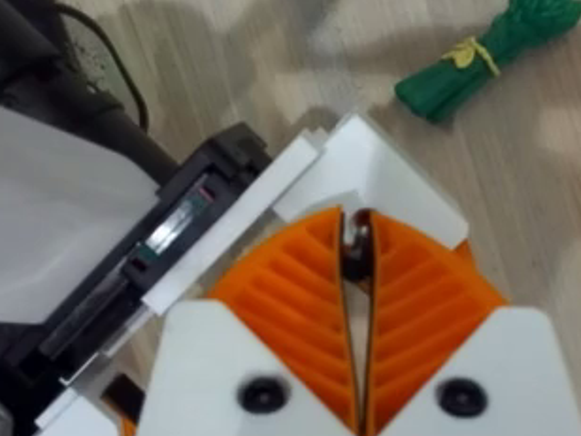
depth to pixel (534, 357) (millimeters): 121
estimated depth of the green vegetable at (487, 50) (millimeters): 334
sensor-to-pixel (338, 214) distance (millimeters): 170
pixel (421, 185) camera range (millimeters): 210
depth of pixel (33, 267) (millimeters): 195
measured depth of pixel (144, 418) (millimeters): 115
